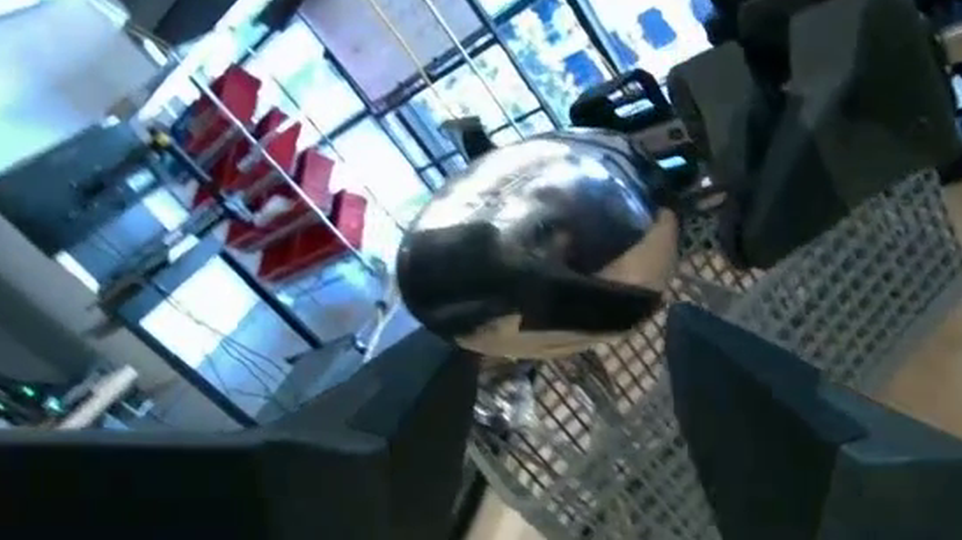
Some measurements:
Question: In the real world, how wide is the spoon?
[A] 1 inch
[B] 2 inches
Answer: [B]

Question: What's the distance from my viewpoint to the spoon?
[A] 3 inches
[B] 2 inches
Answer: [A]

